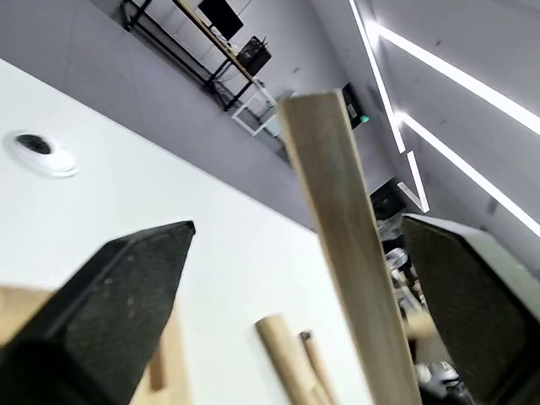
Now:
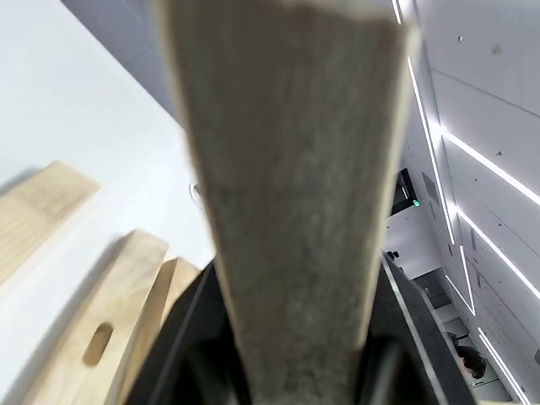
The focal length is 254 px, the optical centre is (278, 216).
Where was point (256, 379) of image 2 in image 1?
moved
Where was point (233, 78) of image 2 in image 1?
moved
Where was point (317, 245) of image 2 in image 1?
moved
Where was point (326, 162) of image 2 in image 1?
moved
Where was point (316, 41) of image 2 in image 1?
moved
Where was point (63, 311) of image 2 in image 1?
out of view
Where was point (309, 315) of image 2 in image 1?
moved
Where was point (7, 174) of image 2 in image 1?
out of view
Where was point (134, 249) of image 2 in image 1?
out of view
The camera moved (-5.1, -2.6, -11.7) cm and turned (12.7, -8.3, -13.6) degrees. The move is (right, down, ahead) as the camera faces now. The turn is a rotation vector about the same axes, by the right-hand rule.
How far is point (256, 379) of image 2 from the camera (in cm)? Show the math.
In image 1: it moved, so can't triangulate
Estimated depth ~ 6.0 cm
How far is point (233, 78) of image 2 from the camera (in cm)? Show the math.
In image 1: it moved, so can't triangulate
Estimated depth ~ 4.0 cm
